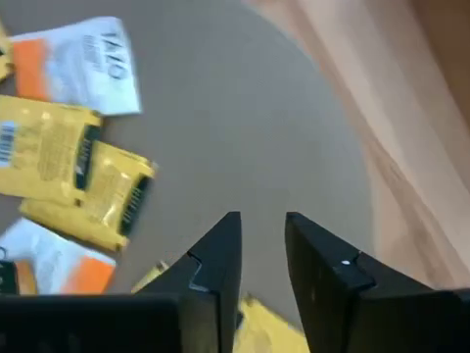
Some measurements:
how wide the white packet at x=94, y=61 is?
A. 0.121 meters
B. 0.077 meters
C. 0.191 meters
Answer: B
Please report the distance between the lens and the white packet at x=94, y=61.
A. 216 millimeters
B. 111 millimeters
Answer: A
